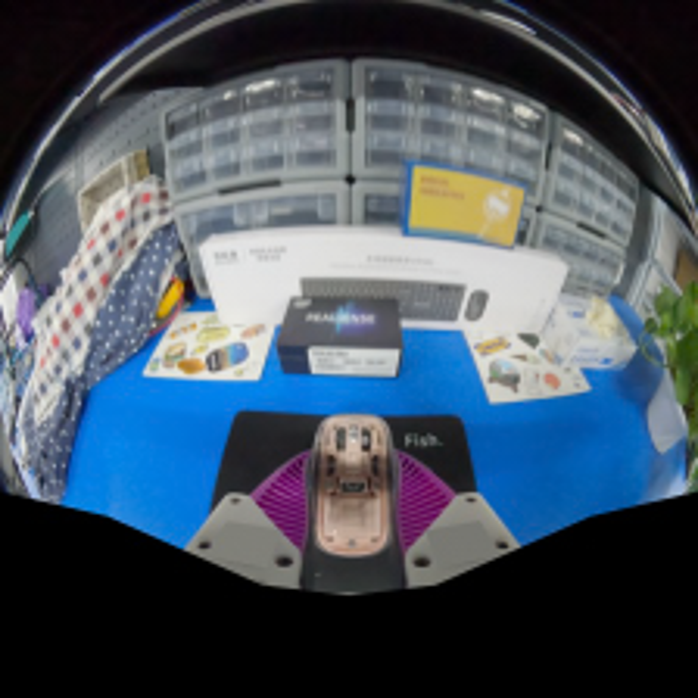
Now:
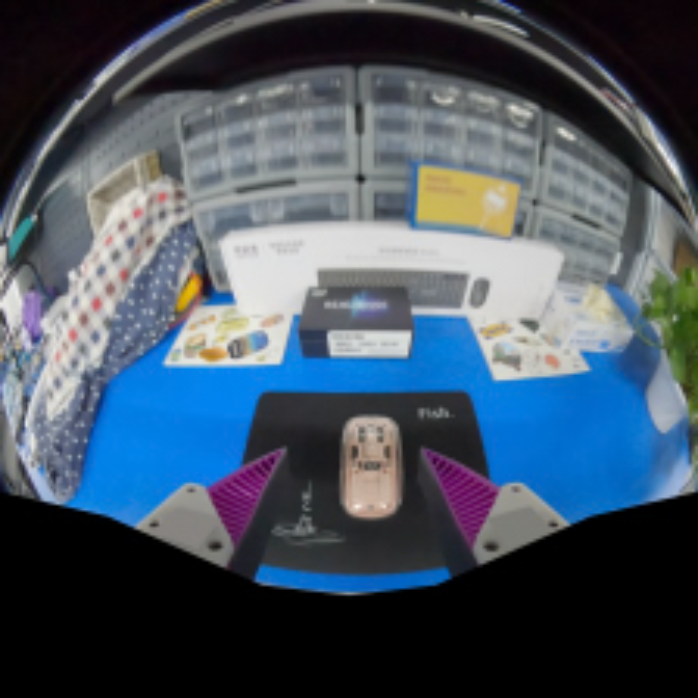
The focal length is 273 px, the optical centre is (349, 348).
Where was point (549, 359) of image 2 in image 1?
[549, 378]
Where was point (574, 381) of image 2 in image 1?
[574, 402]
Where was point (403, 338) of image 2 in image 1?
[390, 356]
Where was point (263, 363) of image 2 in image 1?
[241, 378]
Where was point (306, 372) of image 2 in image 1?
[286, 390]
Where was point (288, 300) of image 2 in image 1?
[269, 310]
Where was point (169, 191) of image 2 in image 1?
[154, 192]
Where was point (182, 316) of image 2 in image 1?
[163, 322]
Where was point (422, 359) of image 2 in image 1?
[411, 378]
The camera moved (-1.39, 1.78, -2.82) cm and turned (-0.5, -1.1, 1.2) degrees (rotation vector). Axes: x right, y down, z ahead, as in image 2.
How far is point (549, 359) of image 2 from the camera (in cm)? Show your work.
Match in image 1: (549, 378)
Lens distortion: too large to triangulate
Depth by eye ≈ 34.7 cm
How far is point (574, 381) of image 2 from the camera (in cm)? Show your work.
Match in image 1: (574, 402)
Lens distortion: too large to triangulate
Depth by eye ≈ 31.3 cm
